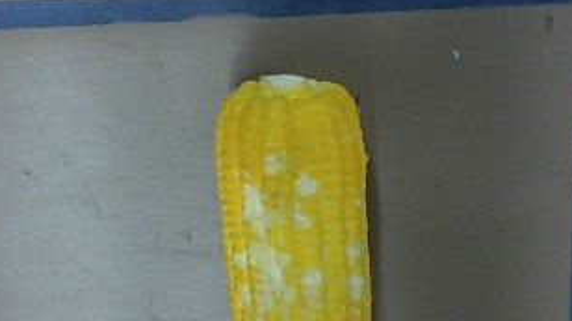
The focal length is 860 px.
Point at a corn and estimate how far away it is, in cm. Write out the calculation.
Location: (292, 162)
Endpoints: (233, 315), (369, 311)
Size in pixels = sqrt((369 - 233)**2 + (315 - 311)**2) = 136 px
Actual size ~ 4.6 cm
Distance from the camera = focal length * actual size / size in pixels = 860 * 4.6 / 136 = 29.1 cm
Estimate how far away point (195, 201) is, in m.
0.309
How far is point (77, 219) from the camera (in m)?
0.310
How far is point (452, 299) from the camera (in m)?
0.322
